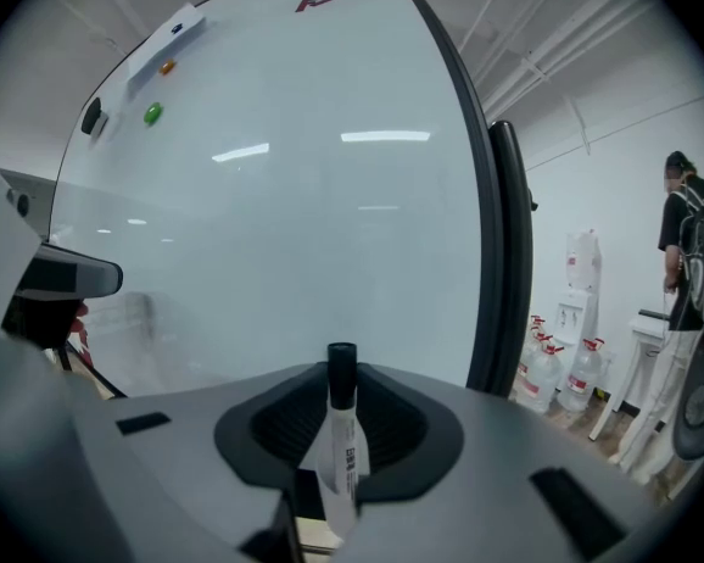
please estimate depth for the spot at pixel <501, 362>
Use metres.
0.119

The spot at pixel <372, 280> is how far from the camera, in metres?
0.119

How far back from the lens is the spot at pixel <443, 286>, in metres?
0.119

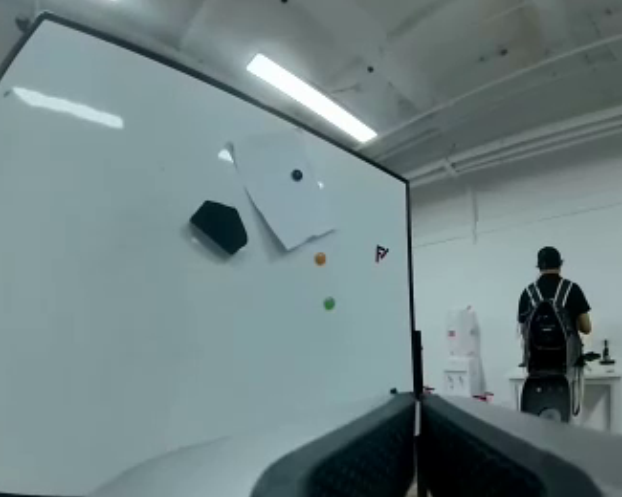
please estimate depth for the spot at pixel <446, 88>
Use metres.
2.818

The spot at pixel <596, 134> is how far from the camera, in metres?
1.635

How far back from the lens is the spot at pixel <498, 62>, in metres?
2.296

